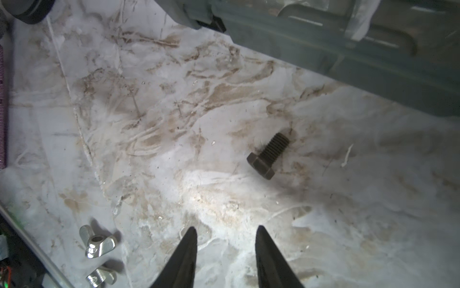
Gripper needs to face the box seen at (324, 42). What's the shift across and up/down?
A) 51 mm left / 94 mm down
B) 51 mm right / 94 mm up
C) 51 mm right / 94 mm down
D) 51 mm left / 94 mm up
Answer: B)
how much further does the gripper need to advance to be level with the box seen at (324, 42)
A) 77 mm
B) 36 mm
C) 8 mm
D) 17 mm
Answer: B)
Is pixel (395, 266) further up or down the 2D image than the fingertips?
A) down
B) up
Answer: A)
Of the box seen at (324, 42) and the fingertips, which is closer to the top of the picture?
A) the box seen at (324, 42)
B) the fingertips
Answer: A)
